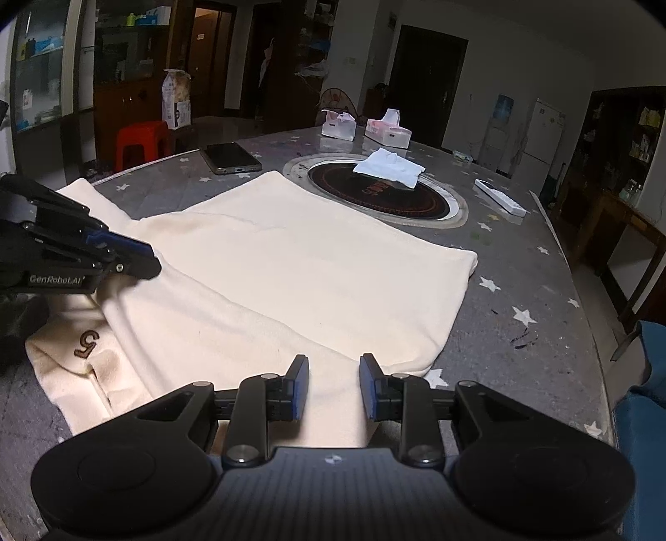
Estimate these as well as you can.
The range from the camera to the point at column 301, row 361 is 0.126 m.
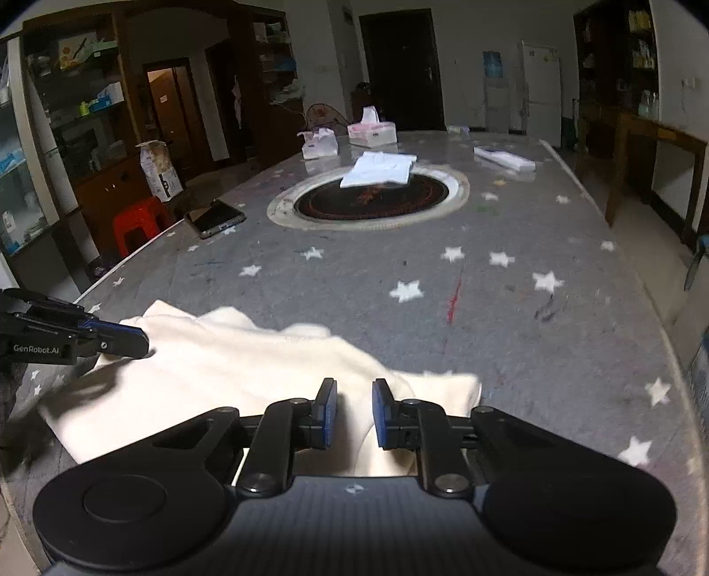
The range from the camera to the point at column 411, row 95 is 3.958 m.
